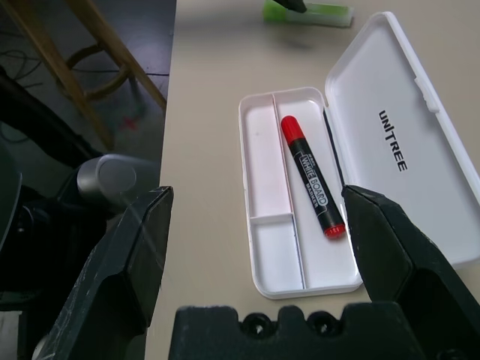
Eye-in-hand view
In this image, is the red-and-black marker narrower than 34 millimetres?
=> Yes
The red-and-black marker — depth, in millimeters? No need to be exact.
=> 236 millimetres
